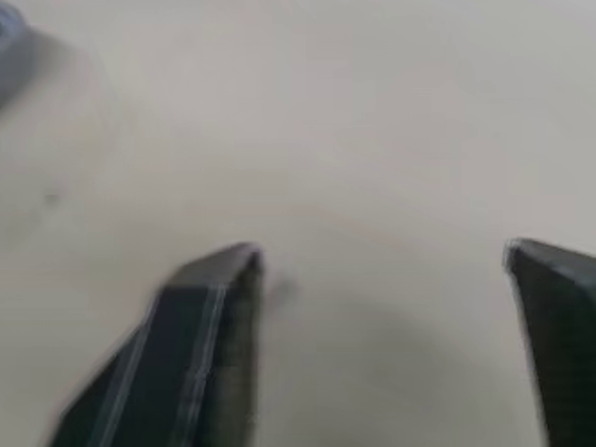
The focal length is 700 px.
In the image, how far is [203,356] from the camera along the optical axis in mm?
67

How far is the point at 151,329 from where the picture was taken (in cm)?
7.1

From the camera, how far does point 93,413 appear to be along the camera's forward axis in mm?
65

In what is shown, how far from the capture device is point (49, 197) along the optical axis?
0.196 metres

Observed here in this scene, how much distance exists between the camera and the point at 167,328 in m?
0.071

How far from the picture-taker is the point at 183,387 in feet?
0.212

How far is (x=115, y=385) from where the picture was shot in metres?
0.066

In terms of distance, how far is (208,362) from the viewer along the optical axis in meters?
0.067

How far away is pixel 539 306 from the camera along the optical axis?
8.8 centimetres
